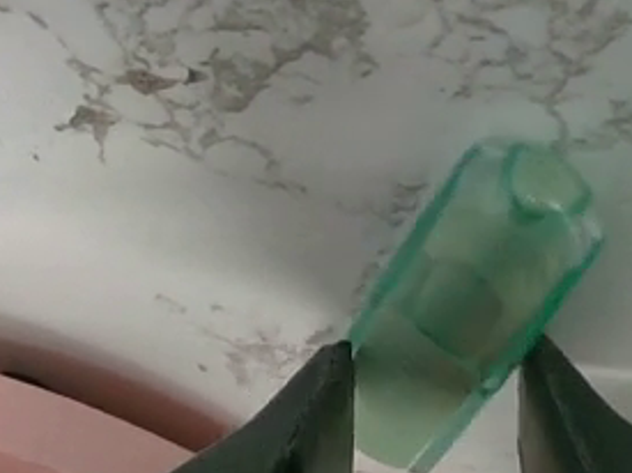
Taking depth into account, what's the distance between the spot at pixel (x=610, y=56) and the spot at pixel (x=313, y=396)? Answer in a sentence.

I get 0.053 meters.

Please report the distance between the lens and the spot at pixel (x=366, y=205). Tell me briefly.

Depth: 0.133 meters.

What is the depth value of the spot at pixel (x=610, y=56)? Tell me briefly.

Maybe 0.094 meters.

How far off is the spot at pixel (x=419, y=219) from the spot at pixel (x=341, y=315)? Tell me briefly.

Approximately 0.038 meters.

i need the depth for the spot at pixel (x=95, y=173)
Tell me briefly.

About 0.155 meters.

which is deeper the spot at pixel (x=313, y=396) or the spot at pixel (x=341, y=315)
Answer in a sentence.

The spot at pixel (x=341, y=315), it's more distant.

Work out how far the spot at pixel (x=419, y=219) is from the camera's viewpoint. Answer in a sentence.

The spot at pixel (x=419, y=219) sits about 0.129 meters away.

